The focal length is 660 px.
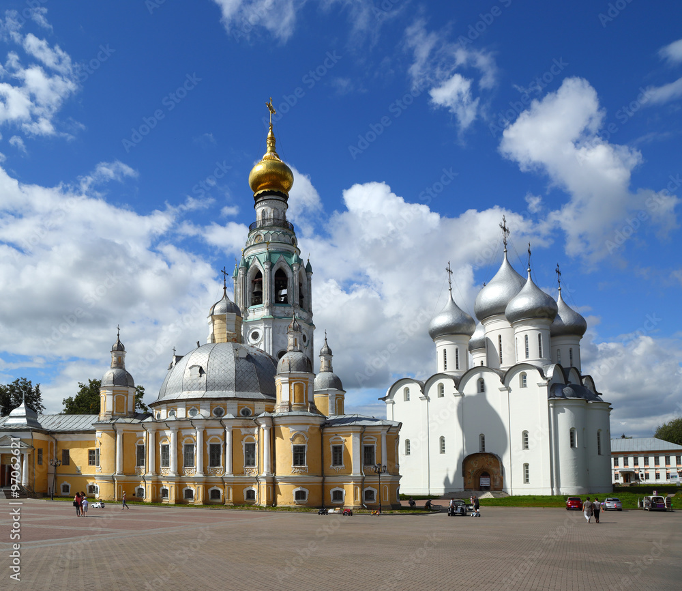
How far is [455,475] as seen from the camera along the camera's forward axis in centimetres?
4878

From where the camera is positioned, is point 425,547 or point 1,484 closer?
point 425,547

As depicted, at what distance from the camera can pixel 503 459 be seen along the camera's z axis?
47.1 metres

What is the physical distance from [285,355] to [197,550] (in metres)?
24.3

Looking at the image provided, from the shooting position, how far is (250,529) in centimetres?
2434

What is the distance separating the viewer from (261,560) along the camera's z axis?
52.8ft

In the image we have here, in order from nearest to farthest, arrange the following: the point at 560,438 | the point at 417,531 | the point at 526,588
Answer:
the point at 526,588, the point at 417,531, the point at 560,438

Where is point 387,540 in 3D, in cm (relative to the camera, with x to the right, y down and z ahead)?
(146, 776, 2078)

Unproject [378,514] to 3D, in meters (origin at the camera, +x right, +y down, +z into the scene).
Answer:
(1.98, 11.43, 34.34)

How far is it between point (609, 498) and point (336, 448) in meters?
15.5

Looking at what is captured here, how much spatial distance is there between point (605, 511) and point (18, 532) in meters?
28.8

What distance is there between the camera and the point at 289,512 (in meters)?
34.9

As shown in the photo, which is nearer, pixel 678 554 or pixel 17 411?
pixel 678 554

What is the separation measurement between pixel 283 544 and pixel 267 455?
67.6ft

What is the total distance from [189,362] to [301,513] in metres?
15.0

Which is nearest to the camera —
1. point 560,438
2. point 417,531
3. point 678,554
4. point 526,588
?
point 526,588

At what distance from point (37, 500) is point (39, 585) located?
36.3m

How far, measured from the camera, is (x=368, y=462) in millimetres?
39531

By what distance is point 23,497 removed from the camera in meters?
46.5

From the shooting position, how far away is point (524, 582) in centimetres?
1341

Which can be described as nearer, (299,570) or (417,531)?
(299,570)

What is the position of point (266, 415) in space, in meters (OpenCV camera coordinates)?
(-4.54, 7.28, 39.94)

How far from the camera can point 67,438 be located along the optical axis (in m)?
51.2
